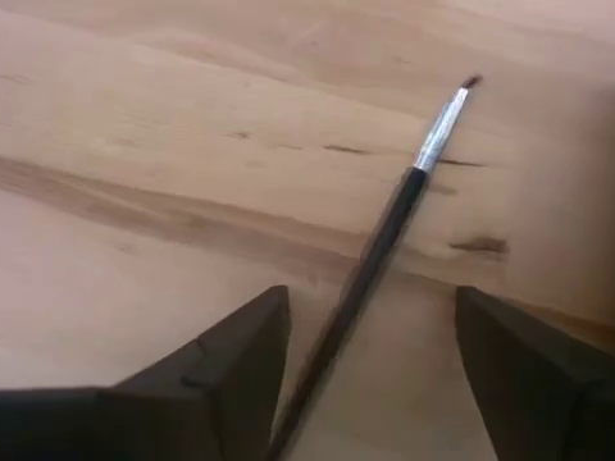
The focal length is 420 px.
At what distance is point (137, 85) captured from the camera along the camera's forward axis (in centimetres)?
13.1

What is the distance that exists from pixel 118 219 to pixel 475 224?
4.08 inches

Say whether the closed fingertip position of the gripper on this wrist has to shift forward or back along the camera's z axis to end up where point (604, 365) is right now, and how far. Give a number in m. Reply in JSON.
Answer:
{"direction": "back", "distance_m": 0.045}

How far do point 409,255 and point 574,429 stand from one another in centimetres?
6.4

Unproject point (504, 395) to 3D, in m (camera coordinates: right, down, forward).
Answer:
(0.039, 0.033, 0.079)

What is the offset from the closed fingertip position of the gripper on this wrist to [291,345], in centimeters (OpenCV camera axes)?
(-2.2, 1.2, 0.6)

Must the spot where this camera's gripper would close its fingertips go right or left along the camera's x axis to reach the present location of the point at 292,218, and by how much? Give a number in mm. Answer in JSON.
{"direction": "left", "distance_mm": 22}

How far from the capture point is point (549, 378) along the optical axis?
0.213ft

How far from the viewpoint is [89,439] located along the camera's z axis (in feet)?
0.120

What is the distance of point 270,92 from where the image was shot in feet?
0.426

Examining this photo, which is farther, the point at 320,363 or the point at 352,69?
the point at 352,69

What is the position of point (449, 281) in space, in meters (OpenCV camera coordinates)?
(0.041, 0.015, 0.117)

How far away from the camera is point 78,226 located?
0.122 meters

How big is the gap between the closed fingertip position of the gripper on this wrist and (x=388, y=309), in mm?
9

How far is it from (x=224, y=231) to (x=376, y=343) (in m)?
0.053

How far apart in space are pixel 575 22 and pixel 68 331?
0.184 metres

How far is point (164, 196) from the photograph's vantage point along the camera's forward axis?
0.123 metres

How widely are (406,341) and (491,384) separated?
3.1cm

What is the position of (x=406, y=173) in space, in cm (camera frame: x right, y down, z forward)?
(3.0, -1.7, 12.4)

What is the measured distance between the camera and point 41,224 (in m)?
0.122

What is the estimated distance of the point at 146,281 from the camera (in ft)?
0.387

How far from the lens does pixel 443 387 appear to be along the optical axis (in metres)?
0.111
